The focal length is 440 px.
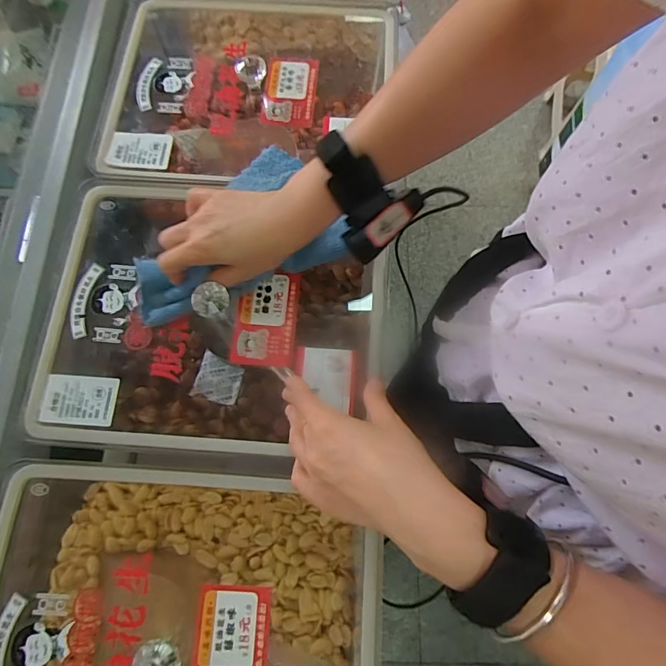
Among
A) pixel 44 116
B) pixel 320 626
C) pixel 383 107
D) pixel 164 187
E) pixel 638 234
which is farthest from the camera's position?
pixel 44 116

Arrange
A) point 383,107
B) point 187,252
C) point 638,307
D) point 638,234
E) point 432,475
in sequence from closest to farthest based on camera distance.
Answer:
1. point 638,307
2. point 638,234
3. point 432,475
4. point 383,107
5. point 187,252

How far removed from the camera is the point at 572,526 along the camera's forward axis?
296mm

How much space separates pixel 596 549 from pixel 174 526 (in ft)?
1.122

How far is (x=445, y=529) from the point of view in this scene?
0.234 m

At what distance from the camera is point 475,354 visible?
33.1 cm

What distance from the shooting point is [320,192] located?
1.040 ft

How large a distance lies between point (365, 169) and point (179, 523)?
0.347 m

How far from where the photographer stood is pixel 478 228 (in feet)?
4.772

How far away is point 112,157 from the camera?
447mm

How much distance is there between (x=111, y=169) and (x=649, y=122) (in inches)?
17.39

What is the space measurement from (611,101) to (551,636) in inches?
10.12

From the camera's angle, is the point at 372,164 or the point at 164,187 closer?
the point at 372,164

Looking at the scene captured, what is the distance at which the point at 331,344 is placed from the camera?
1.628 feet

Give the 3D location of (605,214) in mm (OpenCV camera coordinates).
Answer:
(126, -55, 206)

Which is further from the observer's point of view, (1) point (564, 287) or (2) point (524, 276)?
(2) point (524, 276)

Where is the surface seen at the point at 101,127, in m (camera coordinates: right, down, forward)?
(-0.238, -0.211, 0.455)

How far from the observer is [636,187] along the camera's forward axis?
18.7cm

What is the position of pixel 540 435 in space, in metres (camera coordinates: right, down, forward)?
(0.107, 0.053, 0.229)

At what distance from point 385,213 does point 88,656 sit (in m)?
0.395

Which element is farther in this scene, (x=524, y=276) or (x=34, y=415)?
(x=34, y=415)

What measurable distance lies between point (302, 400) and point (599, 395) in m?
0.190

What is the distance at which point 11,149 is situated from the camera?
679mm
